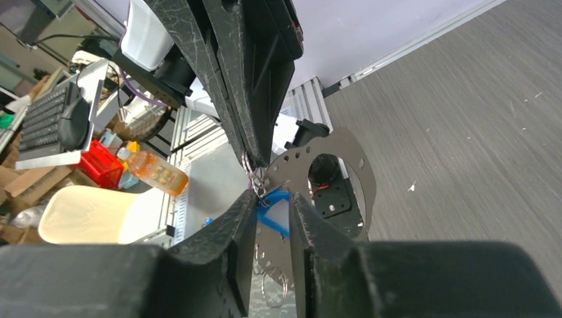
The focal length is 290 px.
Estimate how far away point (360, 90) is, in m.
0.68
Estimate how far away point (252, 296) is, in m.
0.56
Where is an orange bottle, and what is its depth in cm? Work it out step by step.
Pixel: (151, 168)
Opposite edges: (119, 150), (185, 189)
Apparent span = √((185 − 119)² + (189 − 150)²) = 77 px
Actual span ≈ 20.4 cm
Depth = focal length × actual span / apparent span = 290 × 20.4 / 77 = 76.8 cm
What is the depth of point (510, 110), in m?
0.47
